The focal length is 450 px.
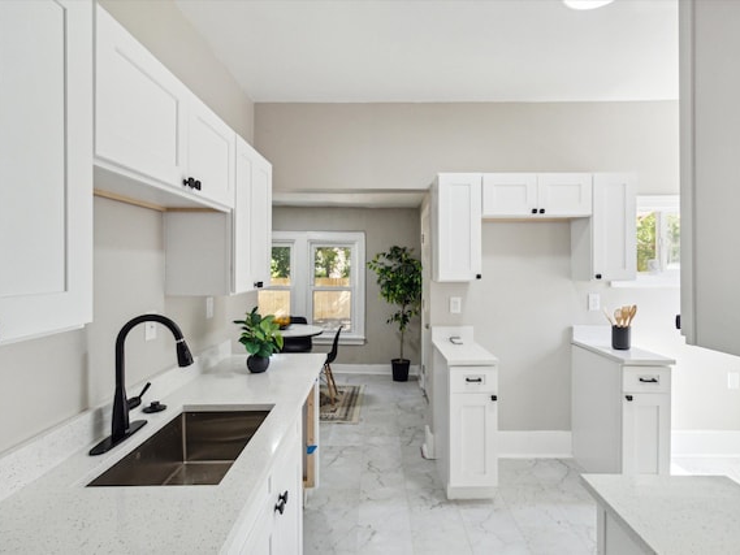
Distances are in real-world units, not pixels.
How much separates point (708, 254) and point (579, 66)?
98.8 inches

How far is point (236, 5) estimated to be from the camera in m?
2.22

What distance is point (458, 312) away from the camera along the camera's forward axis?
11.6 ft

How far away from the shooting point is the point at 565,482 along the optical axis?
3.07 meters

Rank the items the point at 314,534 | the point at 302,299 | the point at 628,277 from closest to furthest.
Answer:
1. the point at 314,534
2. the point at 628,277
3. the point at 302,299

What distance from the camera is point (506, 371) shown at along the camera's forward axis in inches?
139

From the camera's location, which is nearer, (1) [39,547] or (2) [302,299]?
(1) [39,547]

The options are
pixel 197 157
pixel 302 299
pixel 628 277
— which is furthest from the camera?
pixel 302 299

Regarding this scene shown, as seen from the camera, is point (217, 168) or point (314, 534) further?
point (314, 534)

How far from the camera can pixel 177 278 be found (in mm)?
2151

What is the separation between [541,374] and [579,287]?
2.45 ft

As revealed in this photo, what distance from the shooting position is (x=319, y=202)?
6.09 meters

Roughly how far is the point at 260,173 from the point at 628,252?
2.60 meters

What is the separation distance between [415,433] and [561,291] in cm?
177

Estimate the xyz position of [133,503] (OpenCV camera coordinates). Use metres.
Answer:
(-0.57, 0.55, 1.08)

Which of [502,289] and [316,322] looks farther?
[316,322]

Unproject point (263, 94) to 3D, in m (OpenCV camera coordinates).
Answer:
(-0.79, -1.35, 3.30)

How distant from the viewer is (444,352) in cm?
300

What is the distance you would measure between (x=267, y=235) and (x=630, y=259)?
2546mm

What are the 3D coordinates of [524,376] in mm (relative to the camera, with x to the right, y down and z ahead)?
(1222, 780, 3535)

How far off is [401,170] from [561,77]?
125 centimetres

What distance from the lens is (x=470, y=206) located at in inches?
126

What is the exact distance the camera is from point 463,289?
11.6ft
